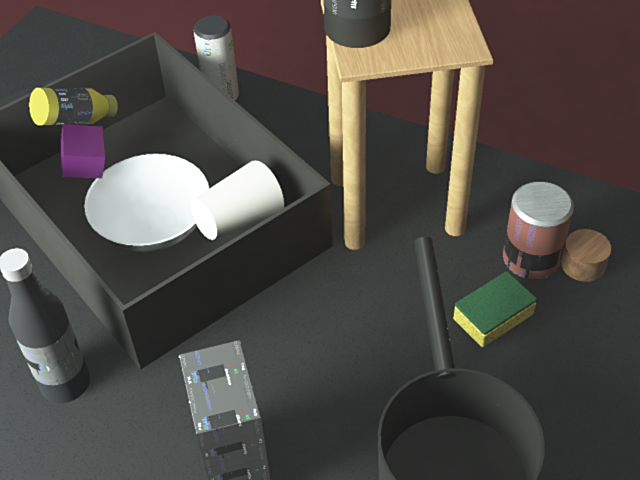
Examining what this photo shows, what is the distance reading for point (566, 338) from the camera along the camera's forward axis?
1.198 meters

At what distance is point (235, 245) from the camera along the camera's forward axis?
1.162 metres

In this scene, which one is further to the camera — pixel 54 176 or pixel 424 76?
pixel 424 76

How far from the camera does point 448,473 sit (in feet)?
3.550

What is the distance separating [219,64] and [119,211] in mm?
265

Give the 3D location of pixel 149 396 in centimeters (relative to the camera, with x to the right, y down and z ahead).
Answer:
(-20.2, 18.5, 116.3)

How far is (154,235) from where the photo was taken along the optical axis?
1318 millimetres

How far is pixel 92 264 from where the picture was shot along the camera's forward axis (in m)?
1.294

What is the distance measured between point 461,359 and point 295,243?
0.252 meters

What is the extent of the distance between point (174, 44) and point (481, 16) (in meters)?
0.907

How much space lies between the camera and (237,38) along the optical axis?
2874 millimetres

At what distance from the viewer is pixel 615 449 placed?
1.099 m

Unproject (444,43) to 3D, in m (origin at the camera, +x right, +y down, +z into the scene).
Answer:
(0.140, -0.221, 1.104)

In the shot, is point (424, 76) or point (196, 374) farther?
point (424, 76)

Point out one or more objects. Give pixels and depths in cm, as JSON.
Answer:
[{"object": "bowl", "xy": [145, 202], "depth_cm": 135.6}, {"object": "cup", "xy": [238, 201], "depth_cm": 122.7}]

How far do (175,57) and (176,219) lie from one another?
0.239 meters

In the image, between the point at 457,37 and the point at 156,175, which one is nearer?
the point at 457,37

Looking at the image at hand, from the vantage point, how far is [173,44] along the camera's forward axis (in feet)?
9.401
